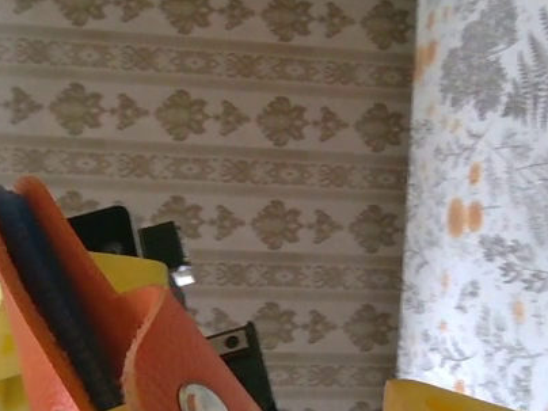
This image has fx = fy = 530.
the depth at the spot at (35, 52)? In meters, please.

0.693m.

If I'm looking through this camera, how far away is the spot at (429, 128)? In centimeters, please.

Looks like 59.3cm.

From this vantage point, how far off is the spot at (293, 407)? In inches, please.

The depth is 29.3in.

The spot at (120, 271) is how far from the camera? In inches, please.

5.9in, roughly.

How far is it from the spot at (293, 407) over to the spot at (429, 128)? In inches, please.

It's about 16.9in.

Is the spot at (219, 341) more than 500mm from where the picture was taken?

No

